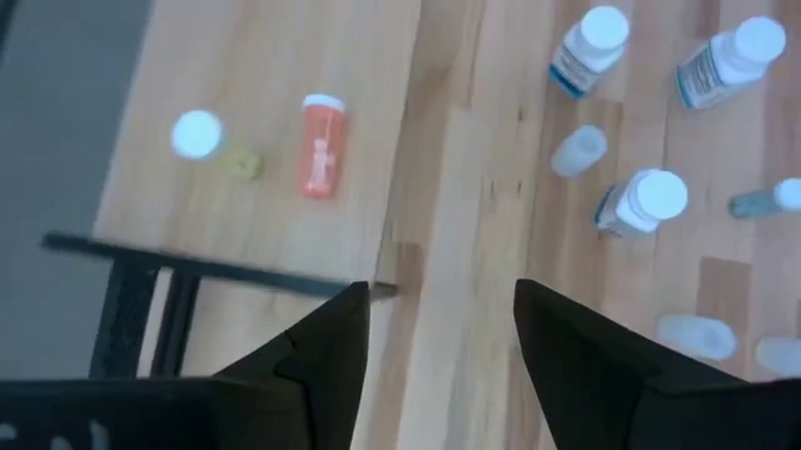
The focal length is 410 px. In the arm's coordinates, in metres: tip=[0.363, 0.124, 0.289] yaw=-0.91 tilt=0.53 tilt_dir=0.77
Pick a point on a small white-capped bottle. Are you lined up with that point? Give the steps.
Small white-capped bottle: at (727, 64)
Going straight down, the gripper lands at: (436, 301)
Error right in the picture: about 0.256 m
Error up in the picture: about 0.201 m
Picture right, in the arm's axes = (cos(yaw), sin(yaw)) = (cos(-0.91), sin(-0.91)) = (0.614, -0.790)
Picture up, in the arm's axes = (-sin(yaw), cos(yaw)) = (0.790, 0.614)
Move = error right * picture right + error up * picture up = 0.256 * (0.614, -0.790) + 0.201 * (0.790, 0.614) = (0.316, -0.079) m
New position = tip + move = (0.363, 0.124) + (0.316, -0.079) = (0.679, 0.045) m
Distance to move = sqrt(0.316^2 + (-0.079)^2) = 0.326 m
Lined up (within 0.02 m)? 0.326 >= 0.02, so no
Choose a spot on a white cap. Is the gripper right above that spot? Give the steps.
White cap: at (198, 125)
Going straight down, the gripper lands at: (436, 301)
Error right in the picture: about -0.126 m
Error up in the picture: about 0.093 m
Picture right, in the arm's axes = (cos(yaw), sin(yaw)) = (cos(-0.91), sin(-0.91)) = (0.614, -0.790)
Picture up, in the arm's axes = (-sin(yaw), cos(yaw)) = (0.790, 0.614)
Move = error right * picture right + error up * picture up = -0.126 * (0.614, -0.790) + 0.093 * (0.790, 0.614) = (-0.004, 0.157) m
New position = tip + move = (0.363, 0.124) + (-0.004, 0.157) = (0.359, 0.281) m
Distance to move = sqrt((-0.004)^2 + 0.157^2) = 0.157 m
Lined up (within 0.02 m)? 0.157 >= 0.02, so no
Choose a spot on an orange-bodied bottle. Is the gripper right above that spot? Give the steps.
Orange-bodied bottle: at (323, 108)
Going straight down, the gripper lands at: (436, 301)
Error right in the picture: about -0.072 m
Error up in the picture: about 0.124 m
Picture right, in the arm's axes = (cos(yaw), sin(yaw)) = (cos(-0.91), sin(-0.91)) = (0.614, -0.790)
Picture up, in the arm's axes = (-sin(yaw), cos(yaw)) = (0.790, 0.614)
Move = error right * picture right + error up * picture up = -0.072 * (0.614, -0.790) + 0.124 * (0.790, 0.614) = (0.054, 0.133) m
New position = tip + move = (0.363, 0.124) + (0.054, 0.133) = (0.417, 0.257) m
Distance to move = sqrt(0.054^2 + 0.133^2) = 0.144 m
Lined up (within 0.02 m)? 0.144 >= 0.02, so no
